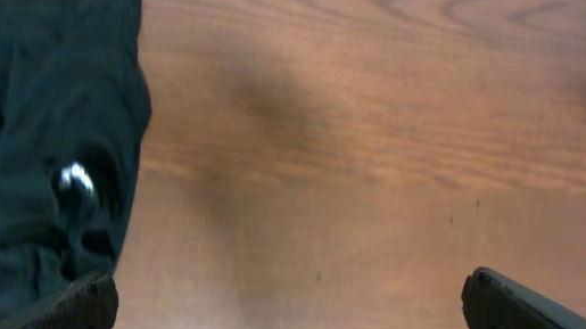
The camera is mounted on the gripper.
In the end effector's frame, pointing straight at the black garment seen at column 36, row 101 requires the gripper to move down.
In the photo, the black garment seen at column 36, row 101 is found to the left of the gripper.
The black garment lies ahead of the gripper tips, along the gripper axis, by 253 mm.
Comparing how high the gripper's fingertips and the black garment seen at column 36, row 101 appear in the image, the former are lower.
